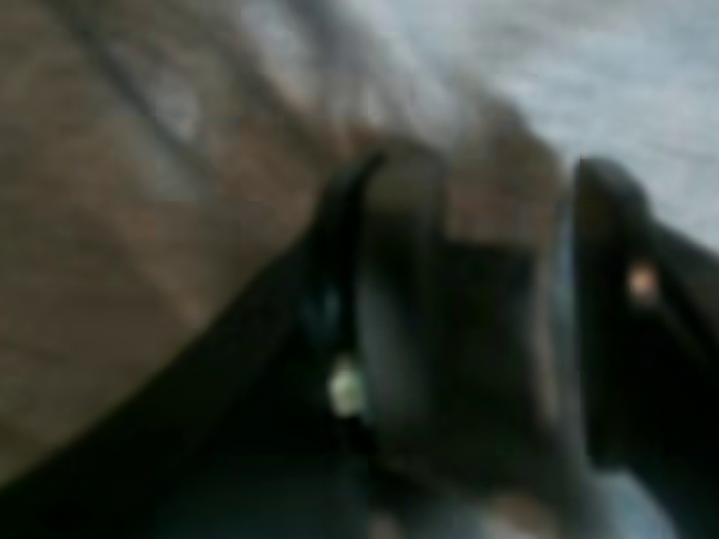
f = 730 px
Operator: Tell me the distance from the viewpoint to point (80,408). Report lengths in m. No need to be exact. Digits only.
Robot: 0.12
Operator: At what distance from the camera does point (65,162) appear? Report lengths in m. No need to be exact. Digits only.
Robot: 0.11
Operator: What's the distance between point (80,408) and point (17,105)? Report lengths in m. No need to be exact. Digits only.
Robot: 0.04
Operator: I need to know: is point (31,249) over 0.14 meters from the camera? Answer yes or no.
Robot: no
